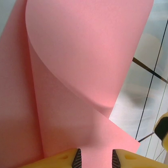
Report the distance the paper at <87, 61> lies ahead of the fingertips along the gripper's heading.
About 23 mm along the axis.

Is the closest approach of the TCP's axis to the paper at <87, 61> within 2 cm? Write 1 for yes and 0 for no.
0

